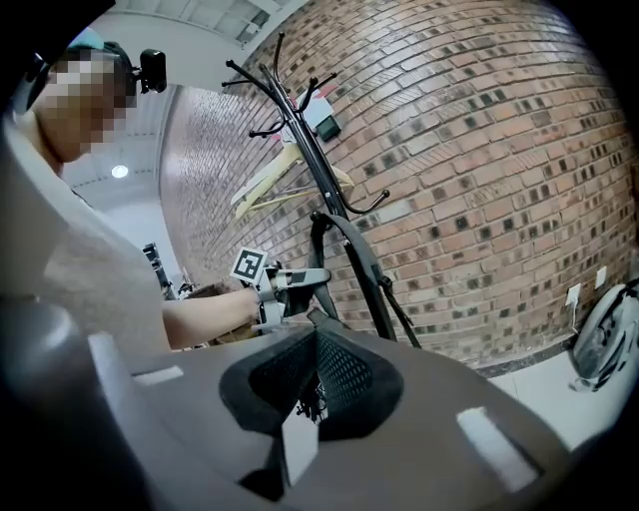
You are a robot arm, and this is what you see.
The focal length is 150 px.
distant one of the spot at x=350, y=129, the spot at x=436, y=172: the spot at x=350, y=129
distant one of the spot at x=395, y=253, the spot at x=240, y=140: the spot at x=240, y=140
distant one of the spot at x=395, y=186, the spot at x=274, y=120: the spot at x=274, y=120
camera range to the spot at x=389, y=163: 46.3 cm
